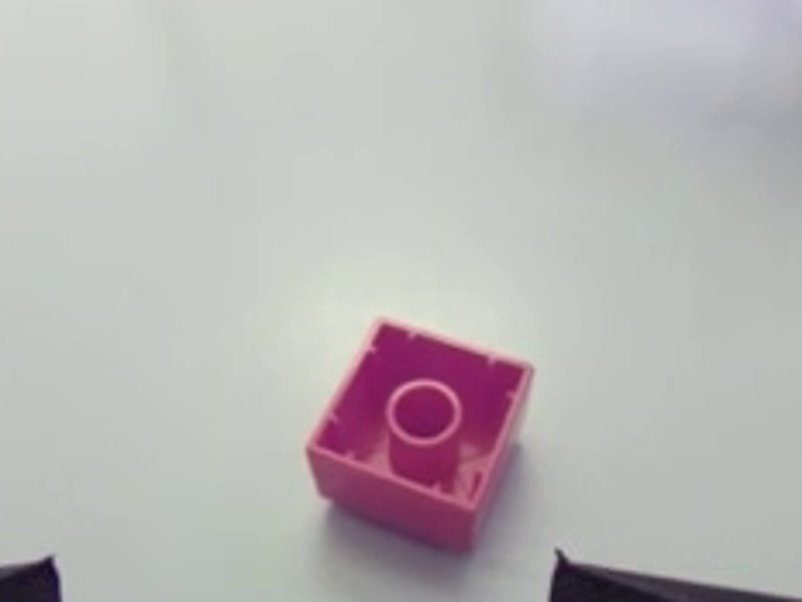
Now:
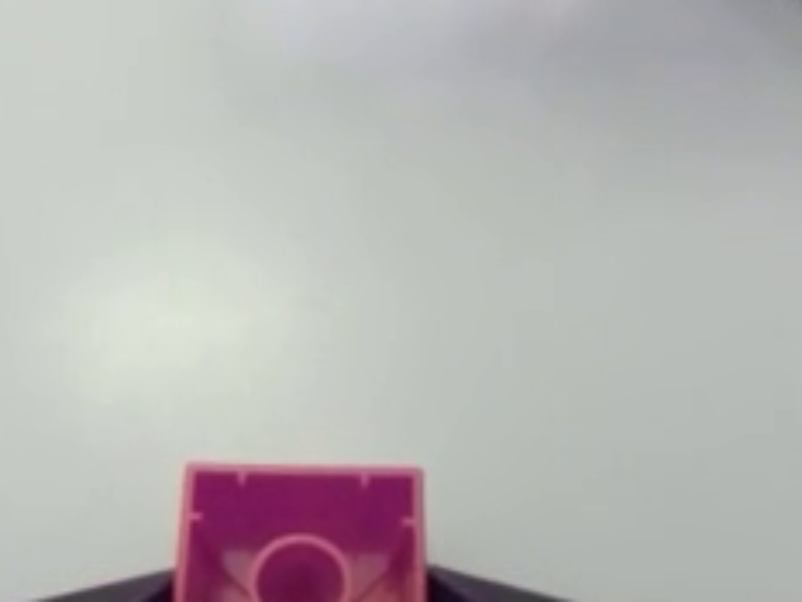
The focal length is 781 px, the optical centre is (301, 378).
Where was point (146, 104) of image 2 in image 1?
[409, 98]
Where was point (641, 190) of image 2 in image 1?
[784, 235]
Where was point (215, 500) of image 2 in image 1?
[388, 344]
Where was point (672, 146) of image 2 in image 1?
out of view
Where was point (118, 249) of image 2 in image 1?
[367, 196]
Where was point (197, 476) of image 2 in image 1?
[382, 326]
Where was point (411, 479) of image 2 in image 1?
[522, 370]
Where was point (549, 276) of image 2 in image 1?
[687, 280]
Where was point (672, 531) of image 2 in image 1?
[734, 485]
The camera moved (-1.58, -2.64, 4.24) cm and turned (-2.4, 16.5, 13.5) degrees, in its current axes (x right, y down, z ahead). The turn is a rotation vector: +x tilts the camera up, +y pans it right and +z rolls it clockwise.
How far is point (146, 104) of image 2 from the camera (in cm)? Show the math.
In image 1: (409, 98)
Lens distortion: too large to triangulate
Depth by eye ≈ 17.5 cm
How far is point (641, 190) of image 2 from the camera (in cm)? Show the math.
In image 1: (784, 235)
Lens distortion: too large to triangulate
Depth by eye ≈ 15.9 cm
